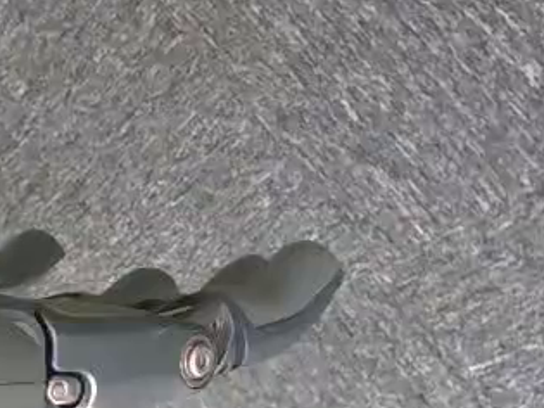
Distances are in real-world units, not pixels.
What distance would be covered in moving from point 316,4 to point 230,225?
0.27 metres

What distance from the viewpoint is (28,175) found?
947mm

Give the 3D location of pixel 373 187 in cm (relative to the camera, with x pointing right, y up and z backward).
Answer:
(9.2, 1.6, -73.4)

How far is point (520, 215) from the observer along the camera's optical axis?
0.68m

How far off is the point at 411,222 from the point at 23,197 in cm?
52.0

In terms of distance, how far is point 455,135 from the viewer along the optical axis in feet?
2.22

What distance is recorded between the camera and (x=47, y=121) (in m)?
0.89

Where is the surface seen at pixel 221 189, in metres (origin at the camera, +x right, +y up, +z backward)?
(-0.057, 0.016, -0.817)

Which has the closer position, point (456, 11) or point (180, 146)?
point (456, 11)

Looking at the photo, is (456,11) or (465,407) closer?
(456,11)

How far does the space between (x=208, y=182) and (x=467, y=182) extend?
0.27 m

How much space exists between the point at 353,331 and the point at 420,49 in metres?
0.31

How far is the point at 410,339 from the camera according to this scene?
79.1cm

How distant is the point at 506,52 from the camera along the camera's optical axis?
630 millimetres

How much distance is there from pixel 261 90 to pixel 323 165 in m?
0.09

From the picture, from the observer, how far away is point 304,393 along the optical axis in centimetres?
88.8

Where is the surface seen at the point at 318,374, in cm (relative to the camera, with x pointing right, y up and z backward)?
(4.7, -18.9, -86.7)

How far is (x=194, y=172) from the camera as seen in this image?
2.695 feet

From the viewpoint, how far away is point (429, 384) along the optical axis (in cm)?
80.5
